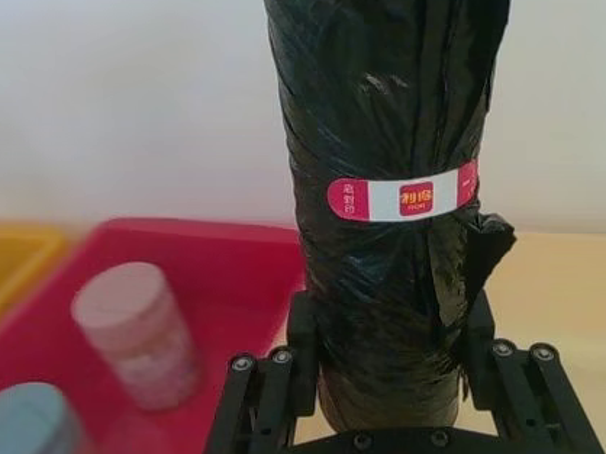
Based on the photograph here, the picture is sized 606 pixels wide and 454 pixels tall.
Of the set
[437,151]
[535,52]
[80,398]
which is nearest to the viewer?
[437,151]

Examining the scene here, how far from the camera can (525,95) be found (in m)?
0.278

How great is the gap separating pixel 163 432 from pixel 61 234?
0.531ft

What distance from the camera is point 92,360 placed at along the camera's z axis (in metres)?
0.398

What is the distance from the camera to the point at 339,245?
0.411 ft

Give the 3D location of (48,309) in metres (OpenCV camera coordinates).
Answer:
(-0.155, 0.050, 0.372)

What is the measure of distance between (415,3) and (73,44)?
322mm

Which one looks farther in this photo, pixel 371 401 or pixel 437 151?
pixel 371 401

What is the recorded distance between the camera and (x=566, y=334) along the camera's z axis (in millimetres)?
330

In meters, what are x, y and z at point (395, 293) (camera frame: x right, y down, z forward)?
(0.021, 0.015, 0.131)

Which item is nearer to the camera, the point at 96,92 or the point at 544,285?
the point at 544,285

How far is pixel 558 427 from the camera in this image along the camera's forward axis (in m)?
0.126

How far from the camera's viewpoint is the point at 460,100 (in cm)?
9.8

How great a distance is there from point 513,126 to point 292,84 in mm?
223

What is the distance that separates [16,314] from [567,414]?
0.324 meters

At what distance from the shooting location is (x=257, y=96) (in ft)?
1.111

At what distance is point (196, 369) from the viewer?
366 millimetres

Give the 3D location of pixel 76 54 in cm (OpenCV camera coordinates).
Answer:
(-13.9, -10.7, 36.0)

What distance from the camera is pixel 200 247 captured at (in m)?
0.391

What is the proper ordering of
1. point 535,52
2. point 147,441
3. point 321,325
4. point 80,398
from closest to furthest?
1. point 321,325
2. point 535,52
3. point 147,441
4. point 80,398

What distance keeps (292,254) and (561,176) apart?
0.553ft

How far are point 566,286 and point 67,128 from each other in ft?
1.107
